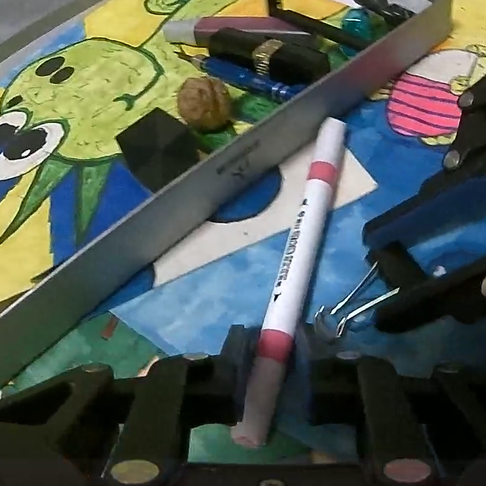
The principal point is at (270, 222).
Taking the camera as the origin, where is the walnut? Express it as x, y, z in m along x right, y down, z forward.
[-0.035, -0.063, 0.230]
